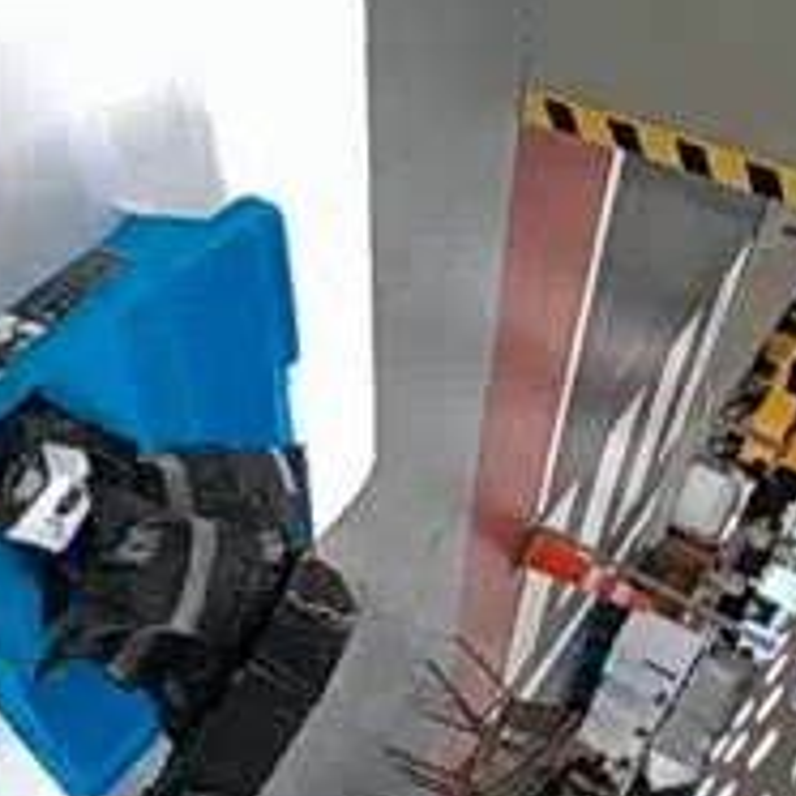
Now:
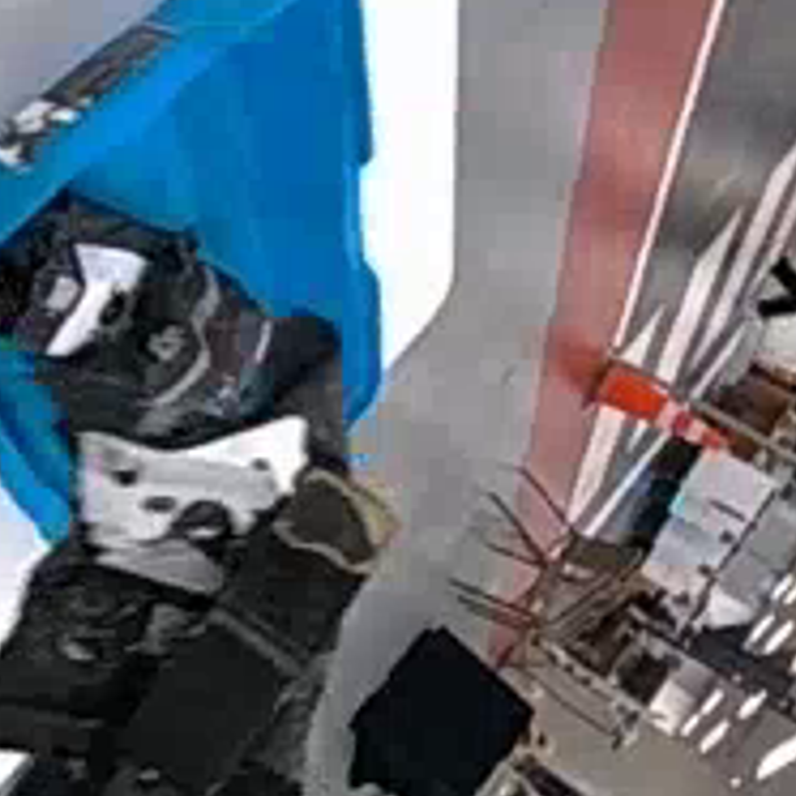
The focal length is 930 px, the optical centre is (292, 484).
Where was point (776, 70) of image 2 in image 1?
[664, 262]
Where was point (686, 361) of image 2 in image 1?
[607, 527]
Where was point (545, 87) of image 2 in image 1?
[458, 278]
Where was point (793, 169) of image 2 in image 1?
[688, 350]
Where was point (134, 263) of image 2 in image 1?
[87, 451]
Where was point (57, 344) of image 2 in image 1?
[18, 529]
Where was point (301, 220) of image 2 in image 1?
[236, 410]
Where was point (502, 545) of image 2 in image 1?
[439, 713]
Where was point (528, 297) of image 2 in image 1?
[452, 467]
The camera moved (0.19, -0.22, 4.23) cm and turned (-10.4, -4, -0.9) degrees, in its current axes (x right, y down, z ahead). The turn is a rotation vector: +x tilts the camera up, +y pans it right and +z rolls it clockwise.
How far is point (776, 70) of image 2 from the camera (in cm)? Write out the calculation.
In image 1: (664, 262)
Lens distortion: small
Without the rotation = (664, 262) rotated by (10.4, 4, 0.9) degrees = (774, 70)
Parallax in x = 774 - 776 = -2 px, too small to triangulate
Depth ≈ 422.8 cm
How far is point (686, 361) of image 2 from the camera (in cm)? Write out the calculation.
In image 1: (607, 527)
Lens distortion: small
Without the rotation = (607, 527) rotated by (10.4, 4, 0.9) degrees = (685, 362)
Parallax in x = 685 - 686 = -1 px, too small to triangulate
Depth ≈ 646.0 cm
